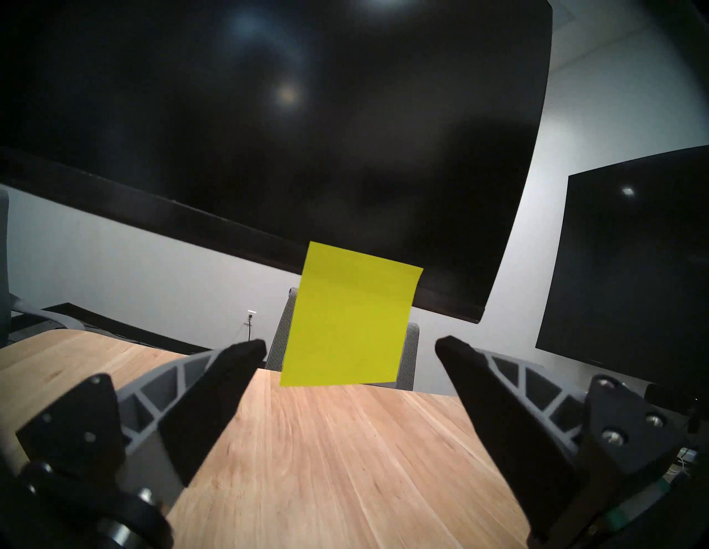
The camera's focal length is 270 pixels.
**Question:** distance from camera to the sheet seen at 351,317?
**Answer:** About 6 inches.

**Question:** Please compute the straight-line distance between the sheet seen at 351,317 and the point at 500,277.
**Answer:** It's about 76 inches.

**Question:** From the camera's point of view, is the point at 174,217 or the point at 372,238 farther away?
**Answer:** The farther one is the point at 372,238.

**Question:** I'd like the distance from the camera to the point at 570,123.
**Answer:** I'd say 58 inches.

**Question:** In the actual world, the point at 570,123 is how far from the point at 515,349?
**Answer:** Around 59 inches.

